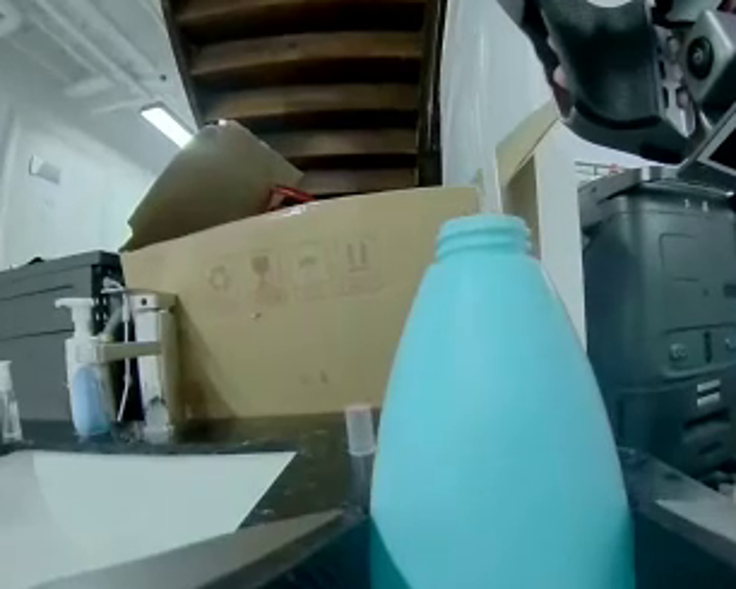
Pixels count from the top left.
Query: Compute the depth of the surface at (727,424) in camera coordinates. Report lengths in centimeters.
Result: 64.3
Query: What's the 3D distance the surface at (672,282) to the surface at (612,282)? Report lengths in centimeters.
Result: 16.2
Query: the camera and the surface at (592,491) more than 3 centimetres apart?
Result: yes
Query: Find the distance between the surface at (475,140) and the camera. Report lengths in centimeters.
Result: 129.9
